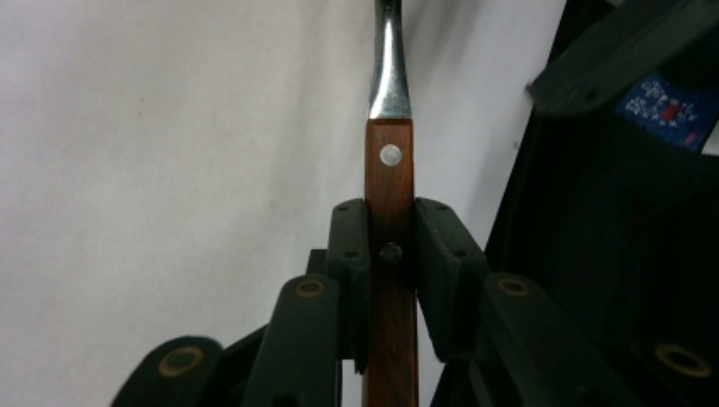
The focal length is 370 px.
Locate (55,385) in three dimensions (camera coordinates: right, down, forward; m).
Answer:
(-0.101, 0.061, 0.122)

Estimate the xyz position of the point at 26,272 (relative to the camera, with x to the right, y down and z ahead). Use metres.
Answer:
(-0.111, 0.023, 0.121)

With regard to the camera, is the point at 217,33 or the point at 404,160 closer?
the point at 404,160

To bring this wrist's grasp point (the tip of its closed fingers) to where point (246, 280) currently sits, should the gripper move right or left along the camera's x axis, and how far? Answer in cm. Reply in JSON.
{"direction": "left", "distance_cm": 5.1}

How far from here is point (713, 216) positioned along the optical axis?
0.189 m

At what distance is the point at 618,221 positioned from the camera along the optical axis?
0.638 ft

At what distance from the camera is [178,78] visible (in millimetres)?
134

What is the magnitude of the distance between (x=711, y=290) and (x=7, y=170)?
309 mm

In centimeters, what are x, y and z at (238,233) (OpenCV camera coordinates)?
(-4.5, 1.1, 13.6)

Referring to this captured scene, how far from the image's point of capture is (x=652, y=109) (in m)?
0.201

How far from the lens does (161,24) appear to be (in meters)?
0.134

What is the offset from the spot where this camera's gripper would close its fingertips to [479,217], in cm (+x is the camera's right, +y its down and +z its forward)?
(4.2, -0.2, 4.4)

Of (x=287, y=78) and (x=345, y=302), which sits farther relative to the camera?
(x=287, y=78)

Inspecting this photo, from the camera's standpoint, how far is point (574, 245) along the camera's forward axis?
7.64 inches

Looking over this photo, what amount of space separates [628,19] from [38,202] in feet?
0.601

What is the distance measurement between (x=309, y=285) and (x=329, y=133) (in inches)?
3.49

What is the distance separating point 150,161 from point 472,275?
4.64 inches

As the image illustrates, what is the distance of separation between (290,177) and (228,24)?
0.205 ft

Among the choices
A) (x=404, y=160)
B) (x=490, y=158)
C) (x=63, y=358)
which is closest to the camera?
(x=404, y=160)

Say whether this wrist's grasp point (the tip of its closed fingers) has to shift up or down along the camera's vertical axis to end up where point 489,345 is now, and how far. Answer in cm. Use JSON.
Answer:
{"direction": "down", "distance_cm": 1.8}

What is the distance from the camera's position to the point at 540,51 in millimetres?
168

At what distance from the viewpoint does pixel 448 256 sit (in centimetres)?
7.0

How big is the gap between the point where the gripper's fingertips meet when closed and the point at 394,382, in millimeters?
44

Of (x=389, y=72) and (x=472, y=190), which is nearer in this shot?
(x=389, y=72)

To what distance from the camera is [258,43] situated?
0.141 metres

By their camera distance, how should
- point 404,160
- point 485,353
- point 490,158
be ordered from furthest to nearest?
1. point 490,158
2. point 404,160
3. point 485,353
